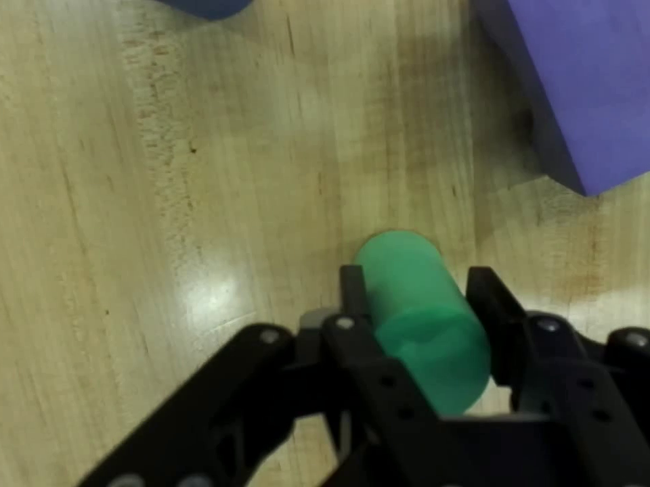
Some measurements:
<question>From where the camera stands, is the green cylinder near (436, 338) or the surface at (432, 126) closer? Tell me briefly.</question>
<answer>The green cylinder near (436, 338) is closest.</answer>
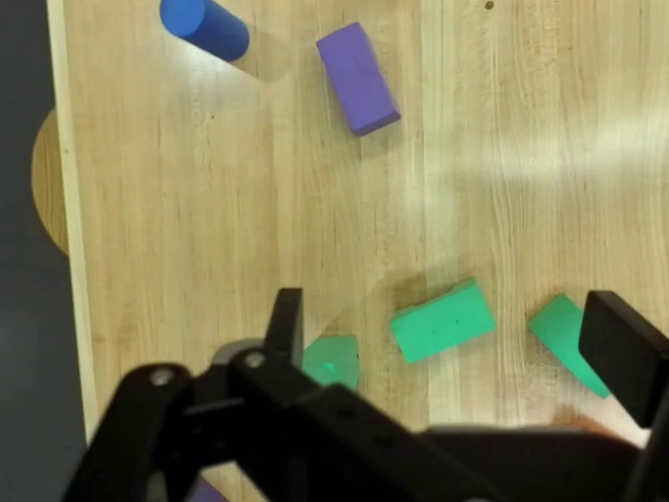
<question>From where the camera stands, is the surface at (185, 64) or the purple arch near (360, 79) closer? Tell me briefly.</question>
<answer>The purple arch near (360, 79) is closest.</answer>
